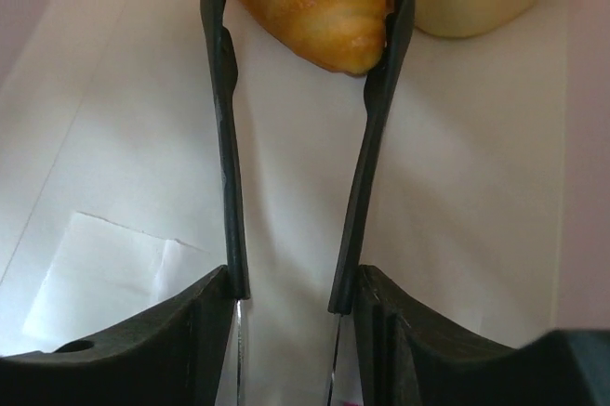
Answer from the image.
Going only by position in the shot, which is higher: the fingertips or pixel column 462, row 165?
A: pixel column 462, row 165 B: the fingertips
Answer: A
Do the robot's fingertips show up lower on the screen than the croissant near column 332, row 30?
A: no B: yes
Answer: B
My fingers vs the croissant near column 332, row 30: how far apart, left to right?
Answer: Right 0.016m.
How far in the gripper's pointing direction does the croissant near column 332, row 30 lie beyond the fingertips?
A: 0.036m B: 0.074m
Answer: B
